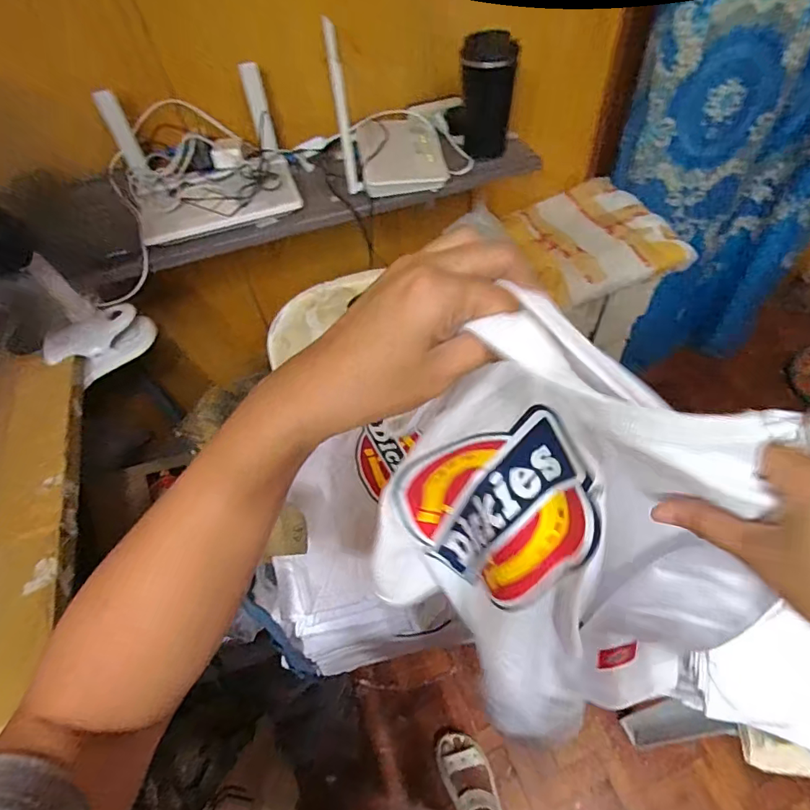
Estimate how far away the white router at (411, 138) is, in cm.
74.5
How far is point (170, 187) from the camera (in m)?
0.639
